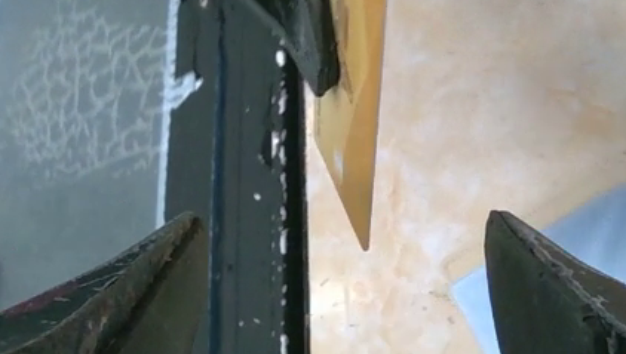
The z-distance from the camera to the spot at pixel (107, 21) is 59.6 centimeters.
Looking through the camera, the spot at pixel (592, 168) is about 28.2 centimeters away.
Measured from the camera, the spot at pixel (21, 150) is 65.7 centimeters away.
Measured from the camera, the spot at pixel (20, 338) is 8.0 centimeters away.
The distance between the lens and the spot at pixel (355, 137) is 14.5 centimeters.
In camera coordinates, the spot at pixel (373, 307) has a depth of 35.0 centimeters.
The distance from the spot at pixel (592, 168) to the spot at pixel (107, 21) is 46.6 centimeters.
